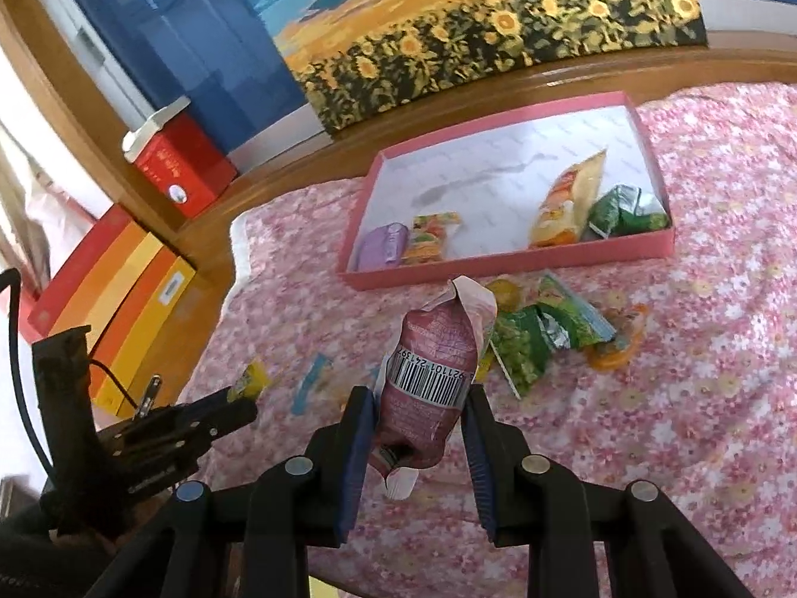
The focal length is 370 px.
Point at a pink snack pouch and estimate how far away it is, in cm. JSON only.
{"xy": [423, 384], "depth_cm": 11.0}
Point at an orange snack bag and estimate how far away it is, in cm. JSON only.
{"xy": [612, 354], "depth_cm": 18.5}
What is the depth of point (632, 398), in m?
0.171
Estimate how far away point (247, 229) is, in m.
0.467
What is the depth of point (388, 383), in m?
0.112
